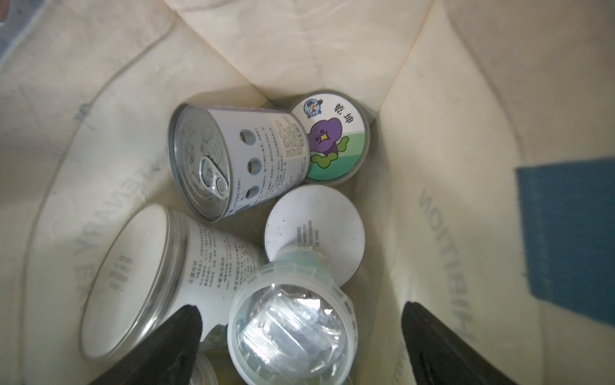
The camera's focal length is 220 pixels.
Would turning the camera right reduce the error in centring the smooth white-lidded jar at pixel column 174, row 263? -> no
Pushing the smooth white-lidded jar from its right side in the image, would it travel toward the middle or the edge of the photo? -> the edge
